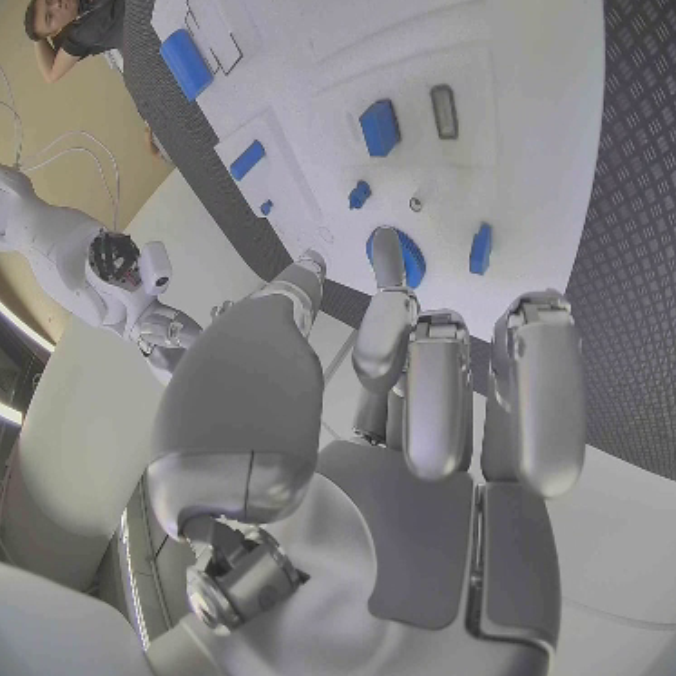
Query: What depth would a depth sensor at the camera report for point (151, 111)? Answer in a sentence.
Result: Point (151, 111) sits about 32.8 centimeters away.
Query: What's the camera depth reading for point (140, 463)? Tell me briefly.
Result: Estimated at 114.5 centimeters.
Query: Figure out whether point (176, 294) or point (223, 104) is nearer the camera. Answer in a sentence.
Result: Point (223, 104) is in front.
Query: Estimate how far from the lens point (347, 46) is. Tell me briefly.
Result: 9.4 centimeters.
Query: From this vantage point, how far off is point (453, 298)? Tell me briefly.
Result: 20.7 centimeters, roughly.
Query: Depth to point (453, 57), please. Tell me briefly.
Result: Close to 7.2 centimeters.
